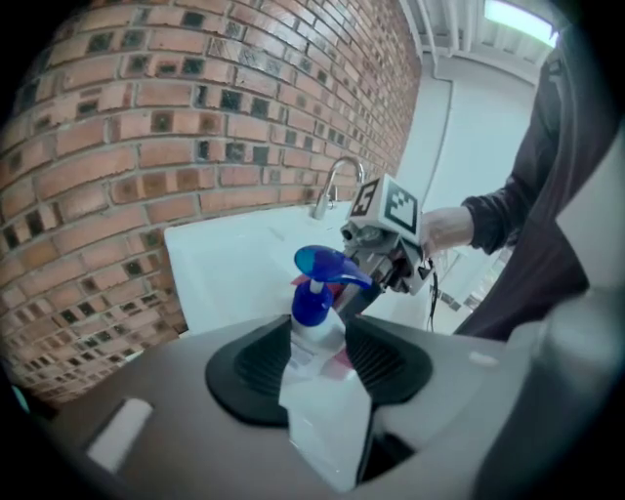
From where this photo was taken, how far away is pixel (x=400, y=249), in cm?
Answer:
Approx. 14.7 centimetres
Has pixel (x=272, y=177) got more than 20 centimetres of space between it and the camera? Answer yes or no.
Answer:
Yes
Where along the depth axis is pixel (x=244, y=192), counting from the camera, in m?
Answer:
Approx. 0.373 metres
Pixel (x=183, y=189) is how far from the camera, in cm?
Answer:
Approx. 25.0 centimetres
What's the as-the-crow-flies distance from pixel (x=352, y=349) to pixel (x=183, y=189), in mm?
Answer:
Approx. 405 millimetres
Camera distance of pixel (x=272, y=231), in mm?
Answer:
Approx. 421 millimetres
